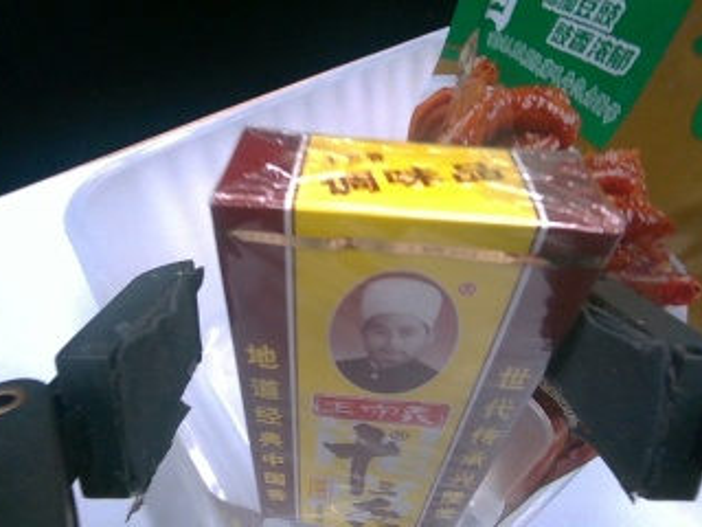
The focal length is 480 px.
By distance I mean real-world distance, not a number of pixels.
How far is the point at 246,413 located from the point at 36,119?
82.7 centimetres

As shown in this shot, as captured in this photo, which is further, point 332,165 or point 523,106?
point 523,106

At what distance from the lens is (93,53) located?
0.73 metres

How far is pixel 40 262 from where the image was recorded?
256 mm

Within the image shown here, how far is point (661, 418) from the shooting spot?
6.5cm

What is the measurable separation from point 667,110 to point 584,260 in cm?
6.9

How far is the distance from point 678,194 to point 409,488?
9.4 cm

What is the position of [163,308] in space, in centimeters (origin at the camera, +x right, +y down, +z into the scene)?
(-3.2, 0.8, 7.9)

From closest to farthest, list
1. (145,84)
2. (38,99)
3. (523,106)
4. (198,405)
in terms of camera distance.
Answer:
(523,106), (198,405), (38,99), (145,84)

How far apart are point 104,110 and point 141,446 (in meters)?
0.85

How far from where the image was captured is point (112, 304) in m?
0.08

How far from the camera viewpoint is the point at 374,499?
0.13 metres

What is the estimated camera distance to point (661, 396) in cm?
6.4

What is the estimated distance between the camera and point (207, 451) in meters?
0.18

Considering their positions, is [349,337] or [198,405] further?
[198,405]

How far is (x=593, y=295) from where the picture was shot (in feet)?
0.26

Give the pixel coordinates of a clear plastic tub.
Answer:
[137,198]

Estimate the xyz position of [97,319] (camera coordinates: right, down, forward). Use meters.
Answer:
(-0.040, 0.009, 0.072)
